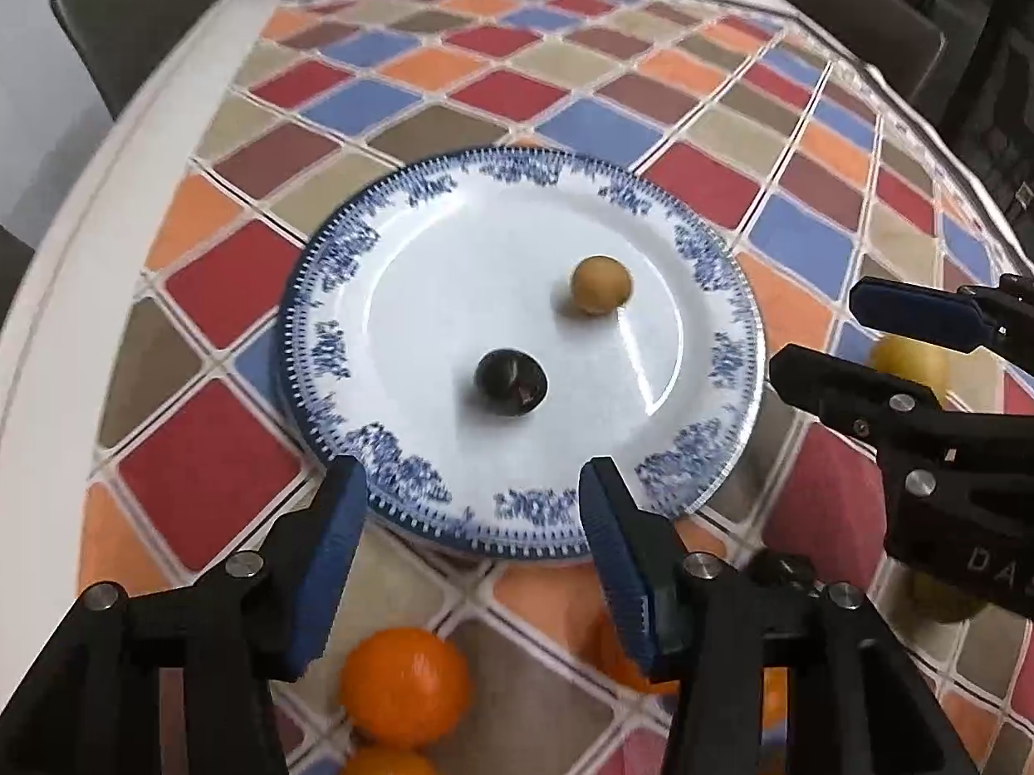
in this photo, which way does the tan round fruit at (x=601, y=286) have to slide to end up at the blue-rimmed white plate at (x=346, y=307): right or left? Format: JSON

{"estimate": "left"}

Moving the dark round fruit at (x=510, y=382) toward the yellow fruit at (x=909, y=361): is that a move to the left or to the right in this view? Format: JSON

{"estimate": "right"}

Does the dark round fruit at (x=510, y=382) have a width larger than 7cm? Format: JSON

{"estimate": false}

